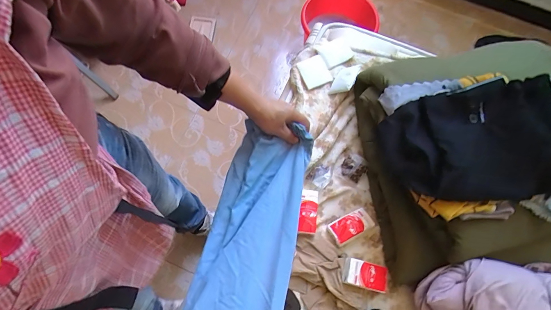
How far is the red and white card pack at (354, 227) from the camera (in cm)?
70.9
